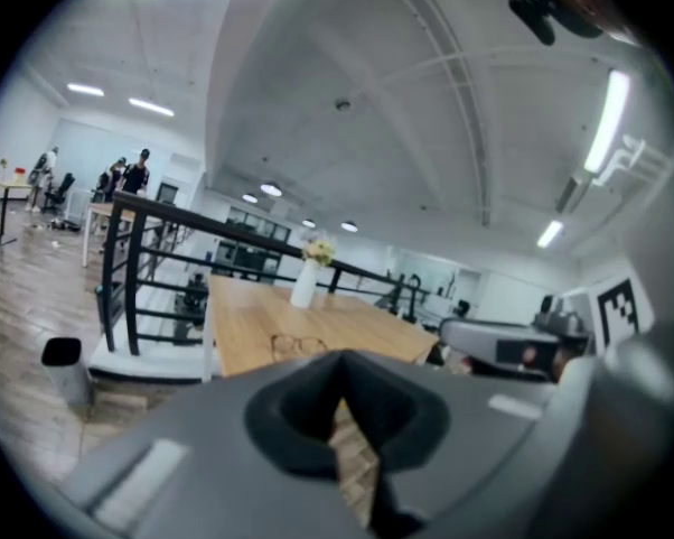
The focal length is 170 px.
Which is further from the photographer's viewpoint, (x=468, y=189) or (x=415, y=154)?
(x=468, y=189)

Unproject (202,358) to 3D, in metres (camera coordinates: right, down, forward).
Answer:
(-0.943, 0.623, 0.924)

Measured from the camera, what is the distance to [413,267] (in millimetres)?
5871

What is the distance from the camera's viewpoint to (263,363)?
336mm

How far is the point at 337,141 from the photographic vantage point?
309.8cm

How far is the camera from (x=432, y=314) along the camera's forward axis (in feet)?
6.69

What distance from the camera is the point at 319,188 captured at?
5.30m

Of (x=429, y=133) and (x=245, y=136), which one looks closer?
(x=429, y=133)

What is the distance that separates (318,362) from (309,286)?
0.71 m

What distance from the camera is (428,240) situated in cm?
497.8

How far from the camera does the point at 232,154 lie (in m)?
3.92

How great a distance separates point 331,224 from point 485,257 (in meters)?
5.56

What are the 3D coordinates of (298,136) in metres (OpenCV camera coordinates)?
(-0.857, -2.928, 3.086)

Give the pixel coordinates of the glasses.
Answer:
[298,344]

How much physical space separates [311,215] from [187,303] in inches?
212.53

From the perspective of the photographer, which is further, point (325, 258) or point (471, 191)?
point (471, 191)

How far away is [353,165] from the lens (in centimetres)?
378.3

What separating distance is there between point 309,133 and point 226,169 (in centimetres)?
358.2
